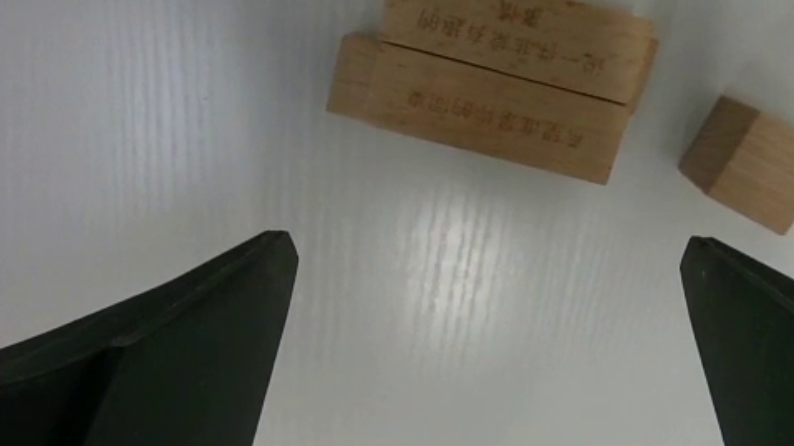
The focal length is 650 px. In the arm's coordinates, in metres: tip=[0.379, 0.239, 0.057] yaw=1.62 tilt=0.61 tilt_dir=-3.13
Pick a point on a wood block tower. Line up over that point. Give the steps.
Wood block tower: at (484, 90)
Going straight down, the gripper lands at: (478, 173)
Error right in the picture ~ 0.003 m
Error up in the picture ~ 0.032 m
Picture right, in the arm's axes = (cos(yaw), sin(yaw)) = (cos(1.62), sin(1.62)) = (-0.049, 0.999)
Picture up, in the arm's axes = (-sin(yaw), cos(yaw)) = (-0.999, -0.049)
Move = error right * picture right + error up * picture up = 0.003 * (-0.049, 0.999) + 0.032 * (-0.999, -0.049) = (-0.032, 0.001) m
New position = tip + move = (0.379, 0.239) + (-0.032, 0.001) = (0.347, 0.240) m
Distance to move = sqrt((-0.032)**2 + 0.001**2) = 0.032 m
Lined up before moving (within 0.02 m)? 0.032 >= 0.02, so no
